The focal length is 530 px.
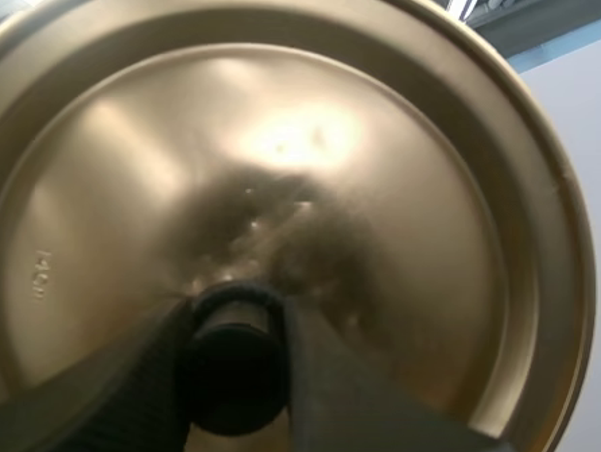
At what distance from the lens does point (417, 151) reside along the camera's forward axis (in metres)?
0.142

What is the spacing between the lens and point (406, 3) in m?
0.133

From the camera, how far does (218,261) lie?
143 millimetres

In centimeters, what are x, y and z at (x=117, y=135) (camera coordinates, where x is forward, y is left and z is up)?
(13.8, 4.9, 2.4)

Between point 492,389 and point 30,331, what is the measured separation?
0.418 ft

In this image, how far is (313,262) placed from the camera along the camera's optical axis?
0.143 m

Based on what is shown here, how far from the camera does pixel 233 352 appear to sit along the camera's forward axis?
0.110 metres

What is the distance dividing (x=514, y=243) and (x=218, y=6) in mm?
100

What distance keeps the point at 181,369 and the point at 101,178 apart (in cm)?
5.8

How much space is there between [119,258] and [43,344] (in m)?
0.031

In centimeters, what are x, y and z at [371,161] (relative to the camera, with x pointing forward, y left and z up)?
(14.1, -1.9, 1.8)

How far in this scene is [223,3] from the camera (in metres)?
0.133

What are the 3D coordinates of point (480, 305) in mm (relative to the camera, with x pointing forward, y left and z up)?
(145, -50, -22)

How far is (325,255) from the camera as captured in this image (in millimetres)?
143

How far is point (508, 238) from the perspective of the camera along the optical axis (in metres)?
0.142

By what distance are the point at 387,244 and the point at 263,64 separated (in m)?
0.059

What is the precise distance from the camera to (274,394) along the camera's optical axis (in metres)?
0.113

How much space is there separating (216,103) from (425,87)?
5.6cm
